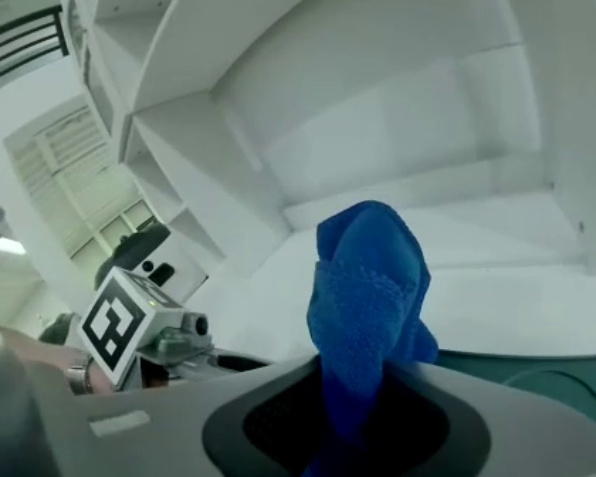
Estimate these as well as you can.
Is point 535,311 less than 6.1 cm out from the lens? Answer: No.
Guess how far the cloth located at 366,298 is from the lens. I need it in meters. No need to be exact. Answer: 0.08
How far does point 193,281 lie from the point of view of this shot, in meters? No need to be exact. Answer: 1.12
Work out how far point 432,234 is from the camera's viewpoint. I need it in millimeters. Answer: 314
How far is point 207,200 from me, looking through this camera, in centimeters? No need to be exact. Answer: 56
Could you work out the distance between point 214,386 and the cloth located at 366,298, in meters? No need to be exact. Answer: 0.07
